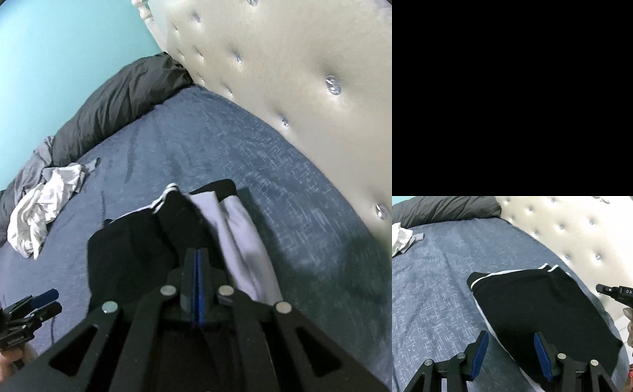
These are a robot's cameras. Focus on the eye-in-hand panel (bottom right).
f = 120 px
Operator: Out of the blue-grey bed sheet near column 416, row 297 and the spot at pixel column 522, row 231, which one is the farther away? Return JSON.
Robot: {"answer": "spot at pixel column 522, row 231"}
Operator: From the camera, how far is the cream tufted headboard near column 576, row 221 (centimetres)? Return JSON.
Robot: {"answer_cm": 34.5}
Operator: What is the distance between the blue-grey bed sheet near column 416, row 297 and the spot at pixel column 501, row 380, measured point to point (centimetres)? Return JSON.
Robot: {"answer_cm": 25.8}
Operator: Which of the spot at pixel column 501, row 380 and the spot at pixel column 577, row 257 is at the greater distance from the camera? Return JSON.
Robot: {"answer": "spot at pixel column 577, row 257"}
